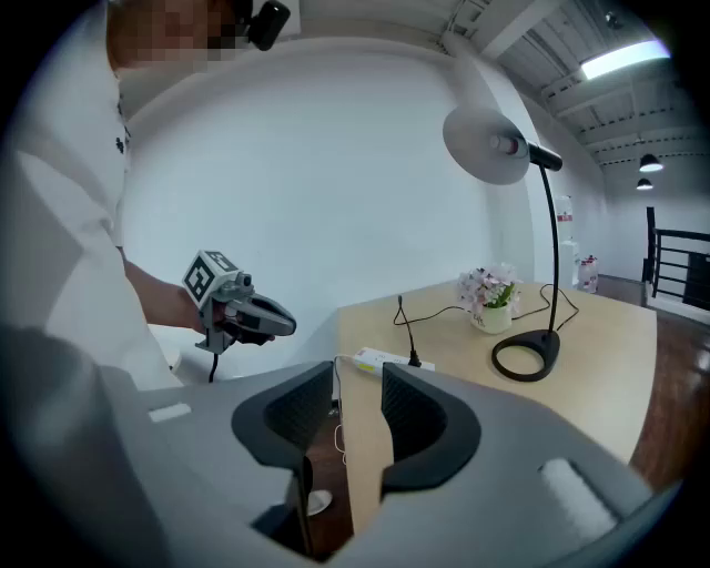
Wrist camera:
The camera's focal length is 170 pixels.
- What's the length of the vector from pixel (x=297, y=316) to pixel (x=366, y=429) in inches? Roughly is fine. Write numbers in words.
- twenty-nine inches
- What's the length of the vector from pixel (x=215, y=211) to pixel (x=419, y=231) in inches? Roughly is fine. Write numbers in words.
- forty-six inches
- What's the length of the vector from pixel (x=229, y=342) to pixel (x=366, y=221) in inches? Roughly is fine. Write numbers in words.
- thirty-one inches
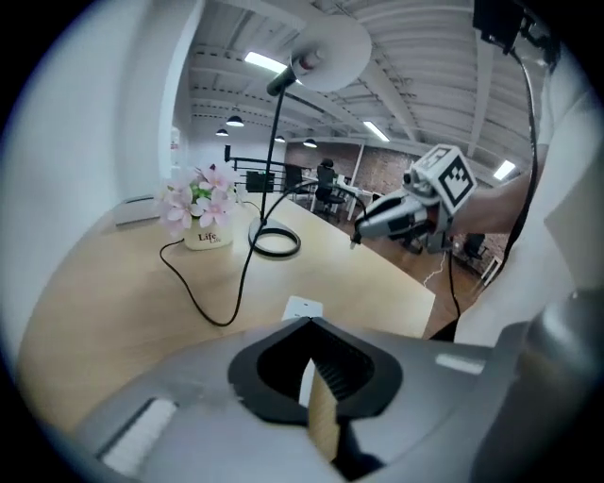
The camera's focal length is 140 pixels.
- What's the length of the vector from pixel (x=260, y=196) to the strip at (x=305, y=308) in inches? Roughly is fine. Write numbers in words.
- thirty inches
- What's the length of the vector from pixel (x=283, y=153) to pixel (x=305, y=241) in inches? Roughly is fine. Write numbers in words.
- two hundred thirty-seven inches
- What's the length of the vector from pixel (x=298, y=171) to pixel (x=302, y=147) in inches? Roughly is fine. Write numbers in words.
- one hundred twenty-nine inches
